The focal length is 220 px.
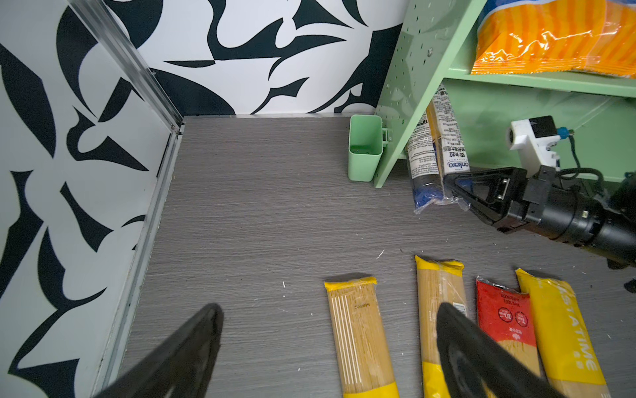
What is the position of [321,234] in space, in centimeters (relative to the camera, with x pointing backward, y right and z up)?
(-44.0, -0.9, -8.1)

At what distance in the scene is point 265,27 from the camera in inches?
16.90

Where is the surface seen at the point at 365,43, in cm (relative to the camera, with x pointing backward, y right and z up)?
(-47.0, 8.3, 29.0)

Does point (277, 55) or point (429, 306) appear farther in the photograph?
point (277, 55)

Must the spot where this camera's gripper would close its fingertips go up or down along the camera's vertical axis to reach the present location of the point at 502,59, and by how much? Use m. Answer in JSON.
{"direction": "up", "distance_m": 0.175}

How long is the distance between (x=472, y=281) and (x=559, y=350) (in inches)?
5.53

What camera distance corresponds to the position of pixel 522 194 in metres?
0.256

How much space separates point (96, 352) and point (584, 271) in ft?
2.954

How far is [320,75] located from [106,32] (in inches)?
15.66

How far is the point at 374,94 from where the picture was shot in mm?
575

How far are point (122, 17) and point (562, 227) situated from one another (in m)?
0.731

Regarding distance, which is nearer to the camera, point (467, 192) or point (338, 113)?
point (467, 192)

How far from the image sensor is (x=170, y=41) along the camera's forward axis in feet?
1.433

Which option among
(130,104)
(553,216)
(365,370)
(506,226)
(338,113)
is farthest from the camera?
(338,113)

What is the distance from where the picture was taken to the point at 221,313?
96mm

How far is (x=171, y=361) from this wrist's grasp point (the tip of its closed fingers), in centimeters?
5.4

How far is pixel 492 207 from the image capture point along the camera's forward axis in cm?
28.2

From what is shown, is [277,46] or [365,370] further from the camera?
[277,46]

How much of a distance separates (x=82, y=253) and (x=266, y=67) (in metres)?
0.459

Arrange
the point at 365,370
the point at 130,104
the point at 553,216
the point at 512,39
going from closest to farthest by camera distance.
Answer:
the point at 512,39
the point at 553,216
the point at 365,370
the point at 130,104

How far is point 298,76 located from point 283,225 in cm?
32.3

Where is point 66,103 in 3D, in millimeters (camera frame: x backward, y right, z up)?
(-341, -400, 124)

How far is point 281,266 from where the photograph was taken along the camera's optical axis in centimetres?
41.2

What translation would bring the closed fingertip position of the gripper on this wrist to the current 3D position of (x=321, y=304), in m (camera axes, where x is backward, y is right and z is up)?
(-0.293, -0.008, -0.134)

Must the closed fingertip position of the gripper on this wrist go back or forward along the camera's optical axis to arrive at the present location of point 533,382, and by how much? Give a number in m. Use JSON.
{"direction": "back", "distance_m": 0.040}

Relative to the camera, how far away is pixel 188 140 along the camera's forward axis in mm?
525

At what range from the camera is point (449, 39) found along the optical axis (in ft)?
0.729
